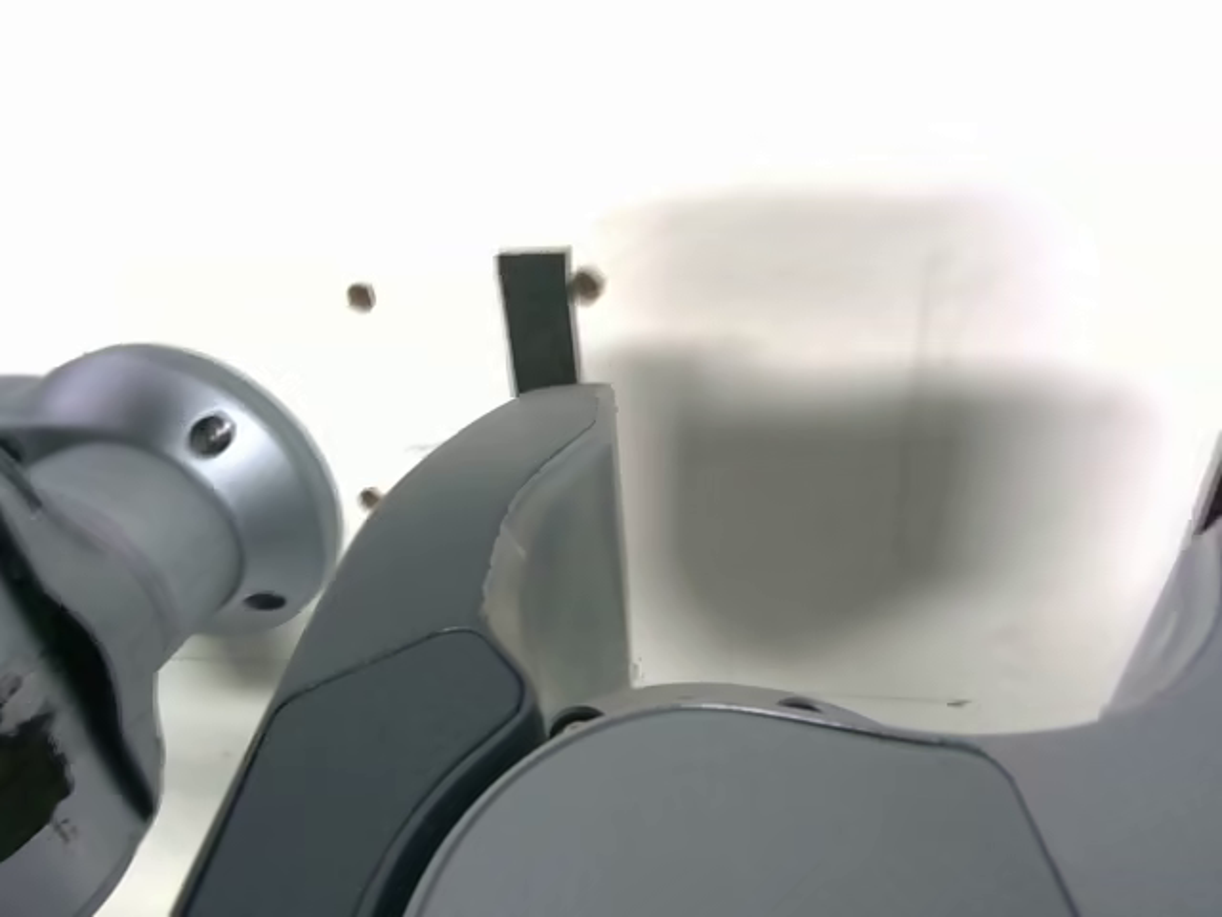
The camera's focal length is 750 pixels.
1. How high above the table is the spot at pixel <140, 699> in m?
0.074 m.
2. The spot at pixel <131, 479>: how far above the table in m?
0.037 m.
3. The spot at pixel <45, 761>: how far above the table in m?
0.101 m.
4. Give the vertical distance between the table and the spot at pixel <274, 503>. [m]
0.016 m.
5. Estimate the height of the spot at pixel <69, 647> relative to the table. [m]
0.083 m.
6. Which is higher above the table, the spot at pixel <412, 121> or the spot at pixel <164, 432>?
The spot at pixel <164, 432>.
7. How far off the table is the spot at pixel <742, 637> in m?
0.000 m.
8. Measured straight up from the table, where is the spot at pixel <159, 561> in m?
0.051 m.
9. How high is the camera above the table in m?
0.196 m.
